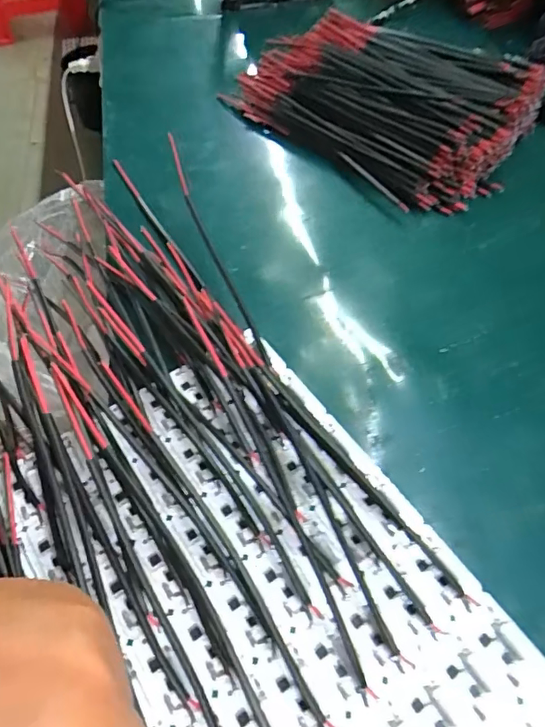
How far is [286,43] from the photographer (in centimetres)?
43.3

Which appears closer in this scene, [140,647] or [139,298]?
[140,647]

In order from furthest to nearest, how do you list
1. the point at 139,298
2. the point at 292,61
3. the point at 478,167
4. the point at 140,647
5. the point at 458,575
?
1. the point at 292,61
2. the point at 478,167
3. the point at 139,298
4. the point at 458,575
5. the point at 140,647

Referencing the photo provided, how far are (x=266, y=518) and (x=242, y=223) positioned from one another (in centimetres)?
21.1

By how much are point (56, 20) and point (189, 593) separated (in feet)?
6.707

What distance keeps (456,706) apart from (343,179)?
1.075 feet

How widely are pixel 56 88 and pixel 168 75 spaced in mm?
1539

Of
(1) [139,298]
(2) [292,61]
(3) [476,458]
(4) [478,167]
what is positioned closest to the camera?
(3) [476,458]

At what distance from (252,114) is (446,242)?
0.645 ft

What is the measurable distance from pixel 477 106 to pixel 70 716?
1.425 ft

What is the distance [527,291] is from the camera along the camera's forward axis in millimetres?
342

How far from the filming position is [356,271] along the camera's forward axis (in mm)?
347

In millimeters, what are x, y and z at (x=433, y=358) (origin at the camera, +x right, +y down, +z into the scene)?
(92, -4, 312)

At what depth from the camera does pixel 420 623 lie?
0.784 ft

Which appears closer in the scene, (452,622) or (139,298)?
(452,622)

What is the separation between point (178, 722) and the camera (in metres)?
0.213

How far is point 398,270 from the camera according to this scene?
1.139ft

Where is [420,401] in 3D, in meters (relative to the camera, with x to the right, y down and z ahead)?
(0.081, 0.020, 0.297)

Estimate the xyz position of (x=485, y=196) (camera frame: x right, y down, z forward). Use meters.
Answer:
(0.154, -0.123, 0.387)

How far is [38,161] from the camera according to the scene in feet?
4.919

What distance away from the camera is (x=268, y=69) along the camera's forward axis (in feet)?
1.424

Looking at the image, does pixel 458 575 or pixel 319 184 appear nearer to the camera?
pixel 458 575

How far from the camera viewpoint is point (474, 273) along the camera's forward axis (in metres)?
0.348
